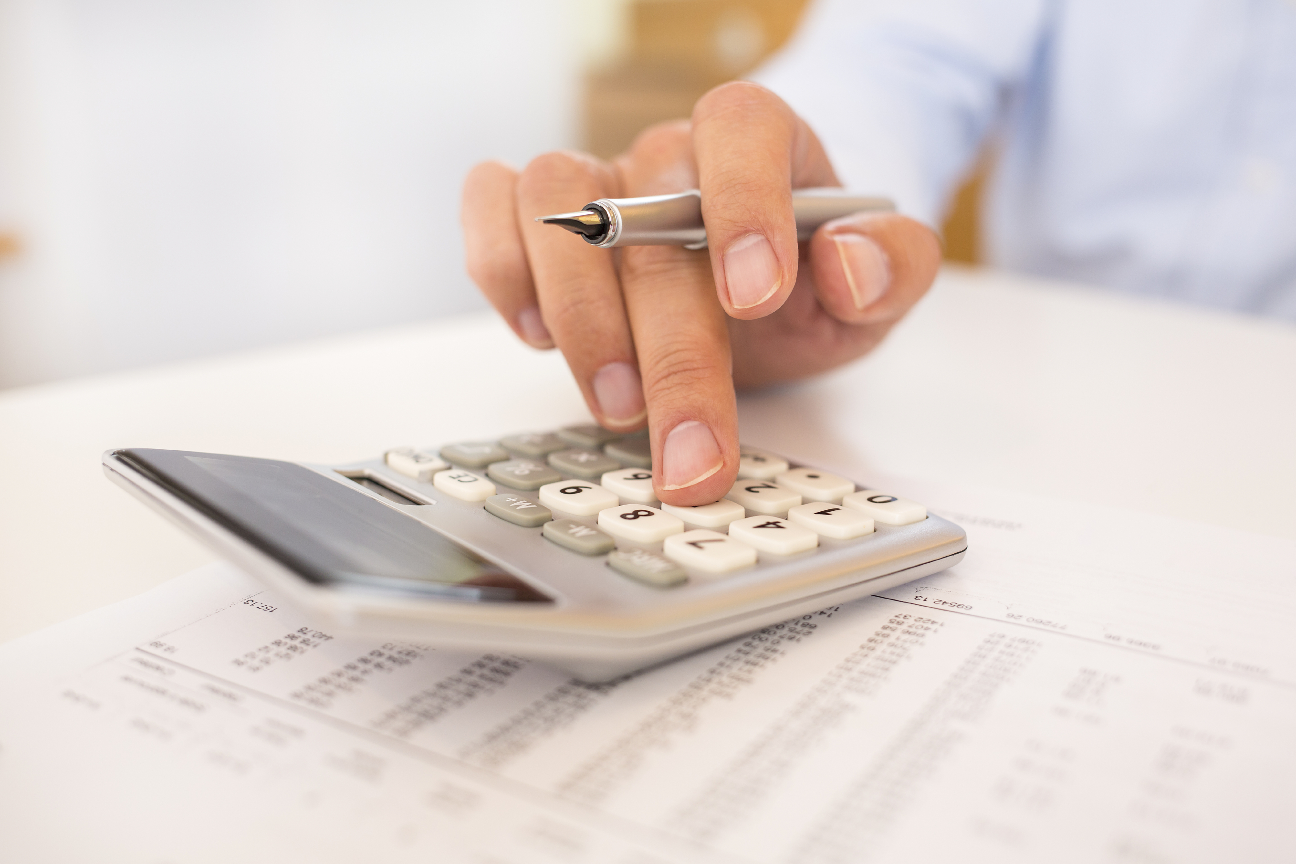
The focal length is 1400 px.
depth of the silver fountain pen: 30.2cm
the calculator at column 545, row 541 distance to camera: 23.7cm
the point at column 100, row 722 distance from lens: 20.9cm
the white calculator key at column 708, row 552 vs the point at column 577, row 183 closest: The white calculator key at column 708, row 552
